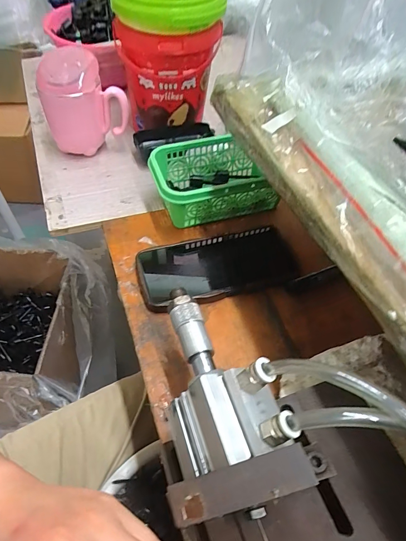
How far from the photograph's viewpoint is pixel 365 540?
0.169 meters

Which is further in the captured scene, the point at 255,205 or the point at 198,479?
the point at 255,205

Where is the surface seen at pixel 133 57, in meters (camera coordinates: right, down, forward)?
(-0.087, -0.243, 0.430)

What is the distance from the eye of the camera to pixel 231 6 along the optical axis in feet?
2.443

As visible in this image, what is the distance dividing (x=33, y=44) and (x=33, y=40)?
0.035 ft

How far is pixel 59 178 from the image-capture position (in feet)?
1.490

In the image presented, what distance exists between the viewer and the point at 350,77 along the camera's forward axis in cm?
29.6

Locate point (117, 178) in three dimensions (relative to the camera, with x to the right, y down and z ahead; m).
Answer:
(-0.120, -0.117, 0.457)

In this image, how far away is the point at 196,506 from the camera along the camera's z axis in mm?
136

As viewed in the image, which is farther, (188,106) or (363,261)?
(188,106)

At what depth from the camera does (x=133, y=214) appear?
0.417 meters

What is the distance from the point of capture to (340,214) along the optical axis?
0.212m

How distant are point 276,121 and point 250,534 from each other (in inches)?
11.48

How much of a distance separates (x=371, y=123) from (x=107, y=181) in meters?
0.310

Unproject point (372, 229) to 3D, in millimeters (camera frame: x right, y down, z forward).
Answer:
(92, -19, 196)

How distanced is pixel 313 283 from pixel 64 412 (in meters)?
0.355

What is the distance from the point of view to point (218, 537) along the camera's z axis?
0.179 metres

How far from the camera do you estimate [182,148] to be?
0.411 m

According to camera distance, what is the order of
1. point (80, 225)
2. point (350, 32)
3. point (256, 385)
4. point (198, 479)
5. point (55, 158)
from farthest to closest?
point (55, 158)
point (80, 225)
point (350, 32)
point (256, 385)
point (198, 479)

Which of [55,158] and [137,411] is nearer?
[137,411]

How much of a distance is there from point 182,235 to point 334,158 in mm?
188

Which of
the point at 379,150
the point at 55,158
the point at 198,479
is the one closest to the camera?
the point at 198,479

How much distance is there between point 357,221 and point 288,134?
0.325 ft
